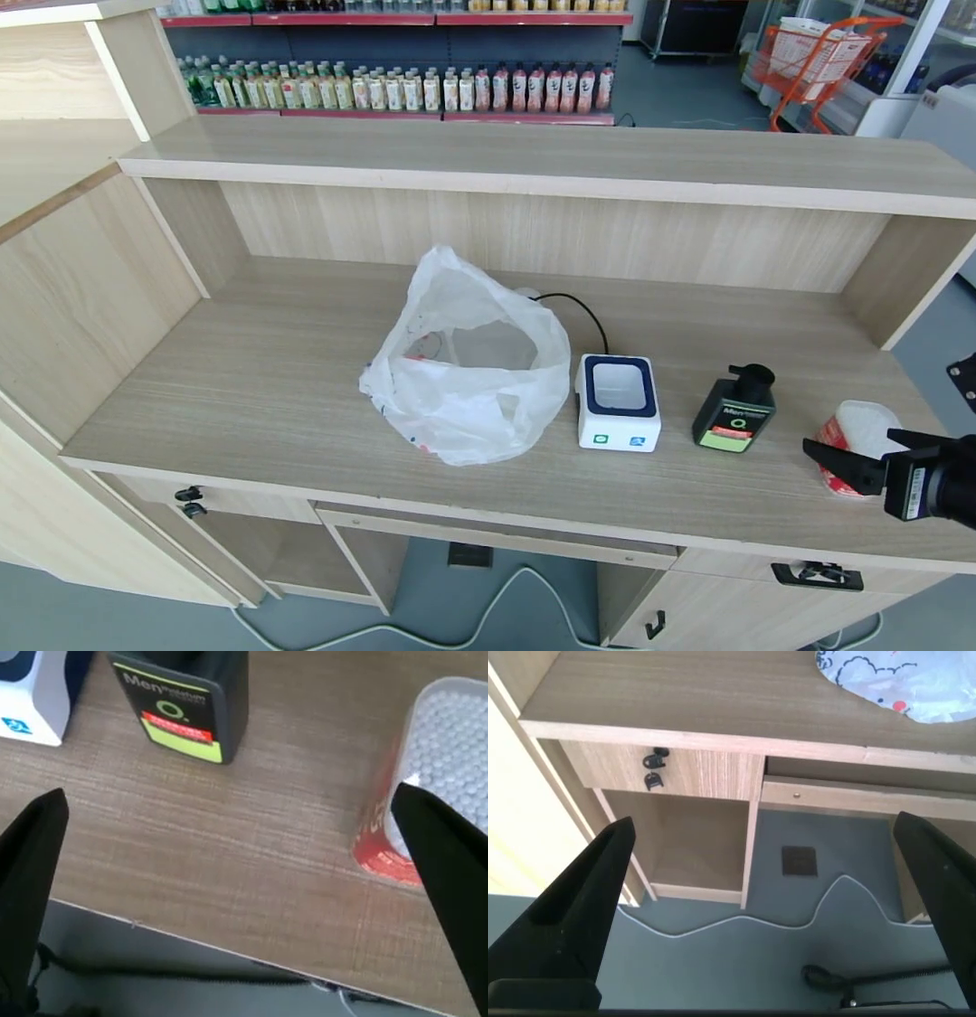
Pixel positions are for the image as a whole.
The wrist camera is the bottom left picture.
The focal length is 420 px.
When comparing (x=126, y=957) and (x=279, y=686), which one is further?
(x=126, y=957)

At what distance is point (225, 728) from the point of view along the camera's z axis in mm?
212

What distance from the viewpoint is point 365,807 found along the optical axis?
276mm

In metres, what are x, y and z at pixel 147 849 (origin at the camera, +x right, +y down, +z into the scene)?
(-0.064, 0.010, 0.270)

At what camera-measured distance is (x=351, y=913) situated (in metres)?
0.26

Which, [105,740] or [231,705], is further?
[105,740]

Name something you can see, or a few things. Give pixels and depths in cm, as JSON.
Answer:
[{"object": "bottle", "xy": [177, 686], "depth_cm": 18.4}, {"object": "tub", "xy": [479, 771], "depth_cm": 17.9}]

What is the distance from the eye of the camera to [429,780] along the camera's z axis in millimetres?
180

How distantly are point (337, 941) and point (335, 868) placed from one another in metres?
0.04

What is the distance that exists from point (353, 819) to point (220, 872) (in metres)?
0.09

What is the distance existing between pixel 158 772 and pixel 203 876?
77mm

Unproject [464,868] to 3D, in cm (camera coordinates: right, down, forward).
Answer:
(4.7, 0.7, 9.6)

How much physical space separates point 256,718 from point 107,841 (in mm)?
133

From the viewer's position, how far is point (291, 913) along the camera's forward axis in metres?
0.26

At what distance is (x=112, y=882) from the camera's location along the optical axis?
0.27m

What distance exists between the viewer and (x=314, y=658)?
0.993 feet

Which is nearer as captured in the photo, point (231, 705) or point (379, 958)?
point (231, 705)

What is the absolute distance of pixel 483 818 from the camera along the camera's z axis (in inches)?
6.89
